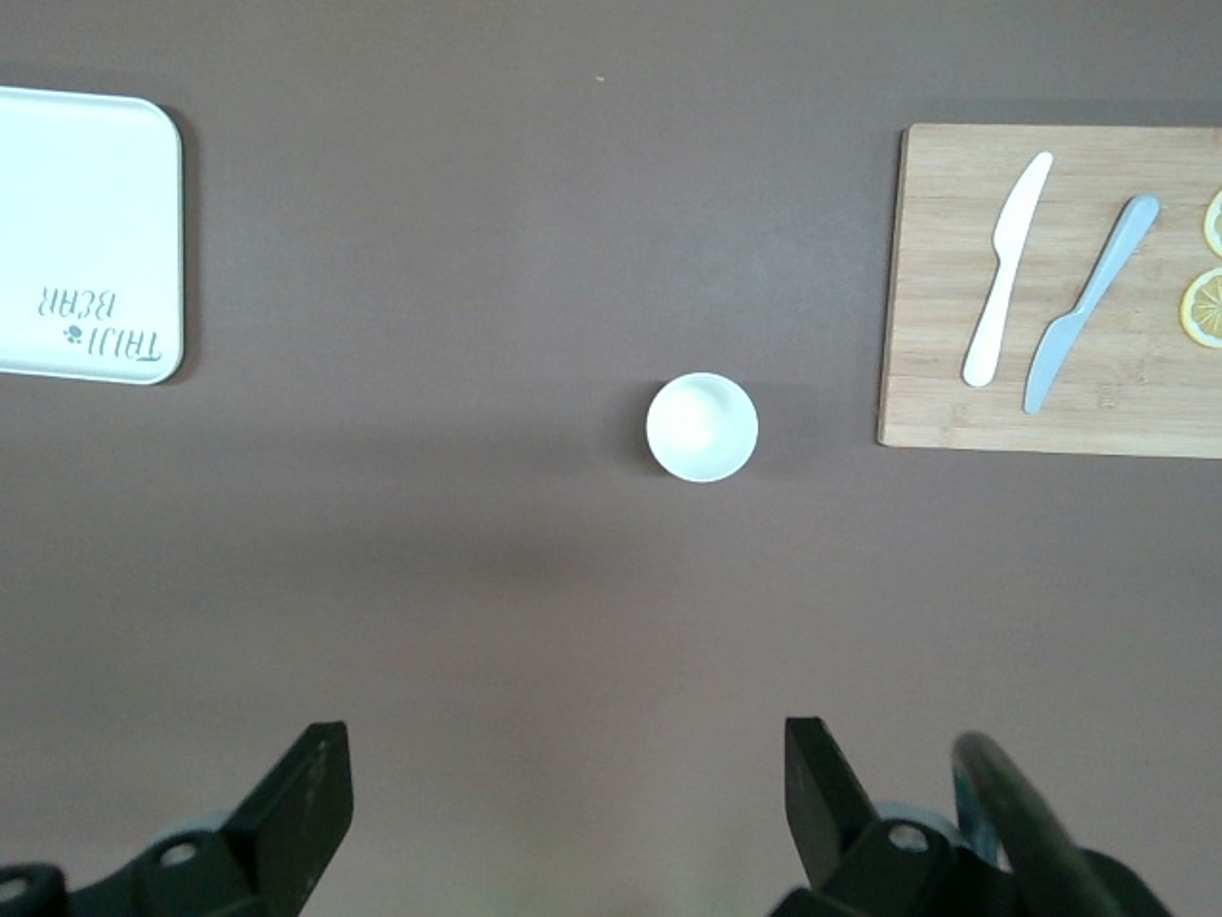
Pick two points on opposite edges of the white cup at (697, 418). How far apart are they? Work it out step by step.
True size ≈ 8.2 cm
Edges: (678, 378), (726, 476)
Size in pixels = √((726 - 678)² + (476 - 378)²) = 109 px
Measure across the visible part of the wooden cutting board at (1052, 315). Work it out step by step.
True size ≈ 24.0 cm
Edges: (1049, 451), (1057, 126)
Size in pixels = √((1057 - 1049)² + (451 - 126)²) = 325 px
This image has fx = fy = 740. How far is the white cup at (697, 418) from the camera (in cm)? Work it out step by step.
Distance = focal length · true size / size in pixels = 740 · 8.2 / 109 = 55.7 cm
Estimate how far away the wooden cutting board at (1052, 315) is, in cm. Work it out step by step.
Distance = focal length · true size / size in pixels = 740 · 24.0 / 325 = 54.6 cm
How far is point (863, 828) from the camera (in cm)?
11.2
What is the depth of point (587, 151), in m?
0.564
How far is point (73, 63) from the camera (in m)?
0.570
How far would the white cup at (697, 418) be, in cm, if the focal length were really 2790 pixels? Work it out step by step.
Distance = focal length · true size / size in pixels = 2790 · 8.2 / 109 = 209.9 cm
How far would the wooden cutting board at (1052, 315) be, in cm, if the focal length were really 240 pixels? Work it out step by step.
Distance = focal length · true size / size in pixels = 240 · 24.0 / 325 = 17.7 cm
